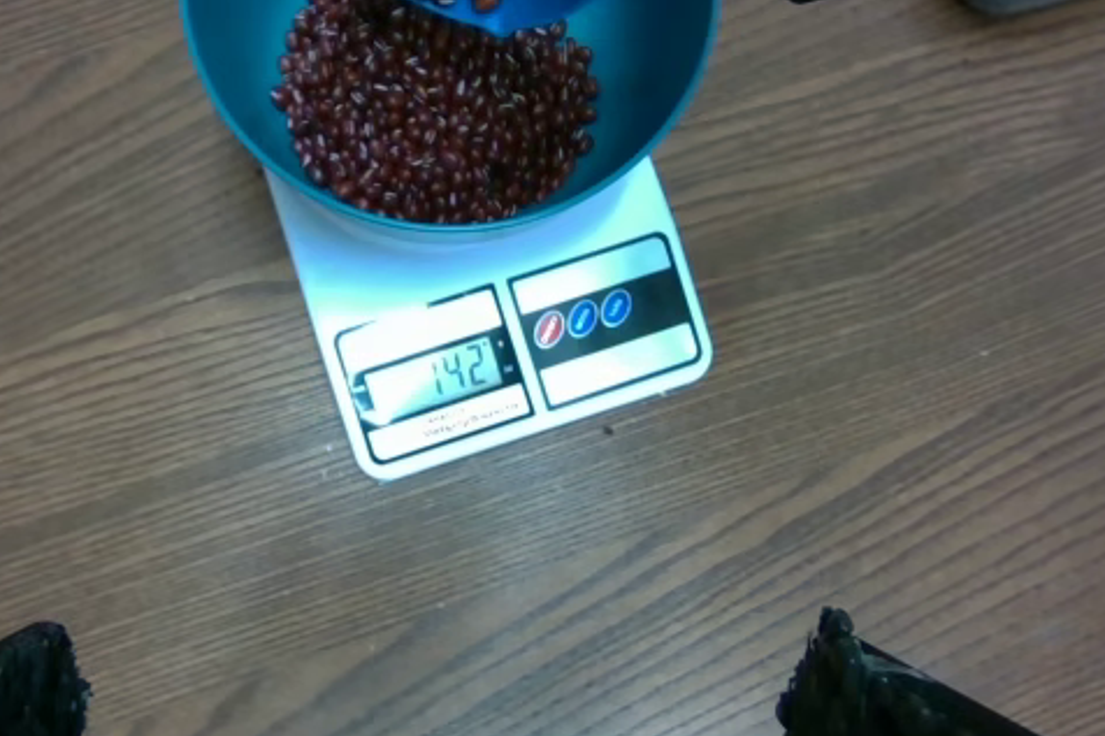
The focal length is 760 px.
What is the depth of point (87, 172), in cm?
32.7
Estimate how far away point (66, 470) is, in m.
0.314
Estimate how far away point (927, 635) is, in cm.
31.4
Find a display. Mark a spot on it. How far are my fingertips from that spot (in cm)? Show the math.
Where the fingertips would meet: at (442, 670), depth ≈ 9.5 cm
Display: at (451, 374), depth ≈ 30.3 cm
Forward = object depth - fingertip depth = 30.3 - 9.5 = 20.8 cm
Right of the fingertips ≈ 0.2 cm
Down from the fingertips ≈ -4.5 cm
Total distance = √(forward² + right² + down²) = √(20.8² + 0.2² + (-4.5)²) = 21.3 cm
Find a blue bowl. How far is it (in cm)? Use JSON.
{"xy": [646, 19], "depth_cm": 27.3}
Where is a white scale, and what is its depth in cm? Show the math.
Pixel: (497, 333)
Edge pixels: (316, 332), (673, 219)
Size in pixels = √((673 - 316)² + (332 - 219)²) = 374 px
Real size ≈ 15.1 cm
Distance from the camera = focal length · real size / size in pixels = 760 · 15.1 / 374 = 30.7 cm
